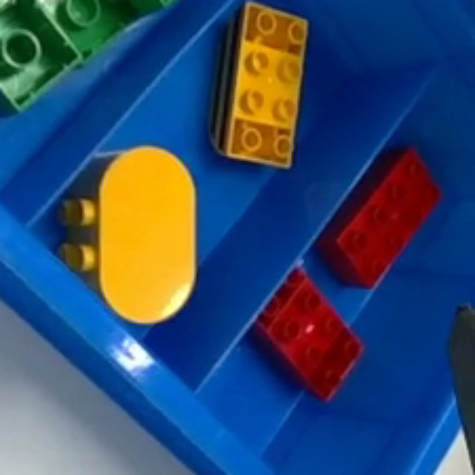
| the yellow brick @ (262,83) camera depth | 33.9cm |
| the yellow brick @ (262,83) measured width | 3.6cm |
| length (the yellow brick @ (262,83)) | 6.4cm |
